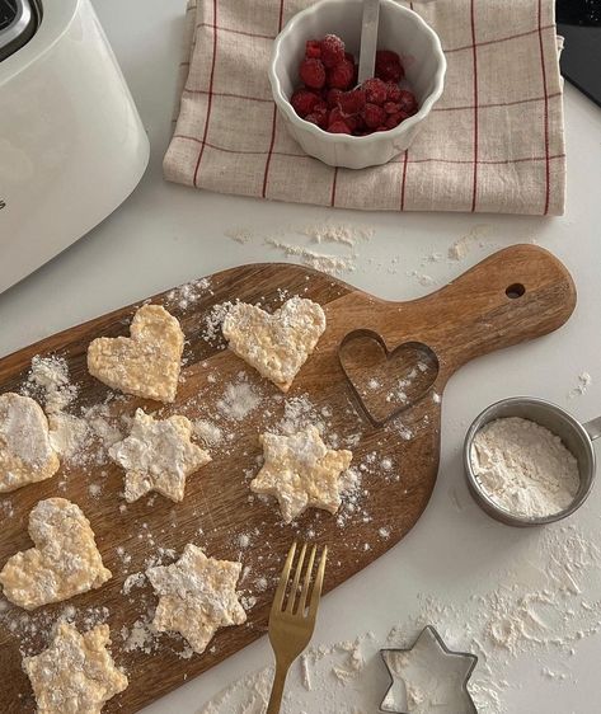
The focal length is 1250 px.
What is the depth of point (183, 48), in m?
0.88
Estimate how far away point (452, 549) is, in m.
0.75
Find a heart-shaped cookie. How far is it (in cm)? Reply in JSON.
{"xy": [275, 337], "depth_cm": 77.3}
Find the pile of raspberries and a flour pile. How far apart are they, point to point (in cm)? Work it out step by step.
Pile of raspberries: pixel (341, 94), depth ≈ 80.9 cm
Flour pile: pixel (525, 468), depth ≈ 73.8 cm
Gap in the image plane ≈ 25.7 cm
Depth gap = 80.9 − 73.8 = 7.1 cm
Straight-line distance = √(gap in the image plane² + depth gap²) = √(25.7² + 7.1²) = 26.7 cm
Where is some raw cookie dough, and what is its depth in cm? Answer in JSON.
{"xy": [197, 596], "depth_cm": 71.7}
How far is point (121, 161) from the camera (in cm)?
78.5
